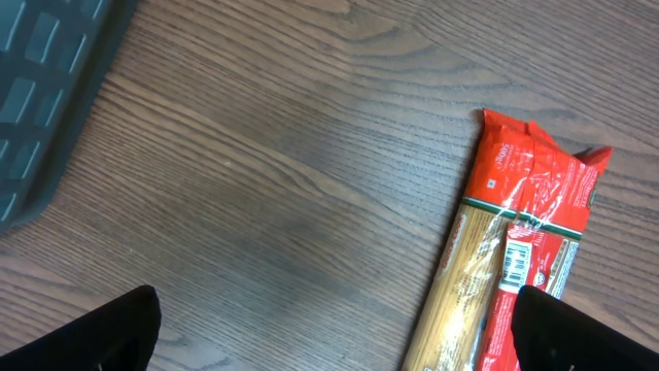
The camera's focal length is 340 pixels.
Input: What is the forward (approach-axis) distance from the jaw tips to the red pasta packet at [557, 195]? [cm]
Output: 12.0
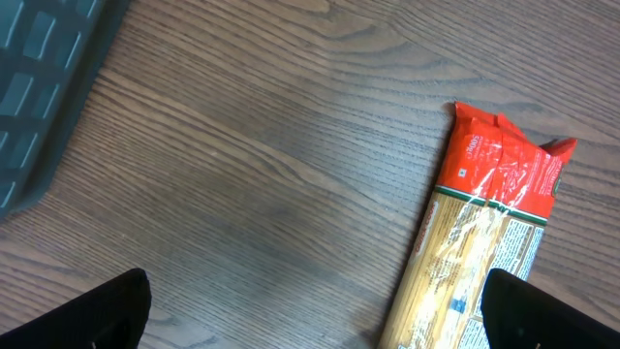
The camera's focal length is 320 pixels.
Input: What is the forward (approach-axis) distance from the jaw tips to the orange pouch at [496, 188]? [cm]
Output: 12.5
